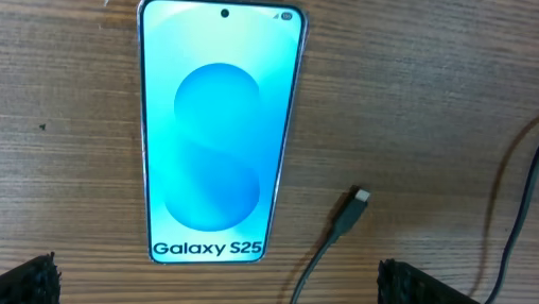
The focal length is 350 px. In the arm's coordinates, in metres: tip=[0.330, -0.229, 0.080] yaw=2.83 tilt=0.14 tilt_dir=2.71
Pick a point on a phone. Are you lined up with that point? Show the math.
Phone: at (221, 47)
Where the gripper would land: (200, 146)
Offset right in the picture ≈ 0.010 m
Offset up in the picture ≈ 0.047 m
Picture right, in the arm's axes = (cos(yaw), sin(yaw)) = (cos(2.83), sin(2.83)) = (-0.952, 0.307)
Picture up, in the arm's axes = (-sin(yaw), cos(yaw)) = (-0.307, -0.952)
Move = offset right × picture right + offset up × picture up = 0.010 × (-0.952, 0.307) + 0.047 × (-0.307, -0.952) = (-0.024, -0.042) m
Target = tip + move = (0.330, -0.229) + (-0.024, -0.042) = (0.306, -0.271) m
Length of the move = √((-0.024)² + (-0.042)²) = 0.048 m
Lined up (within 0.02 m)? 0.048 ≥ 0.02, so no
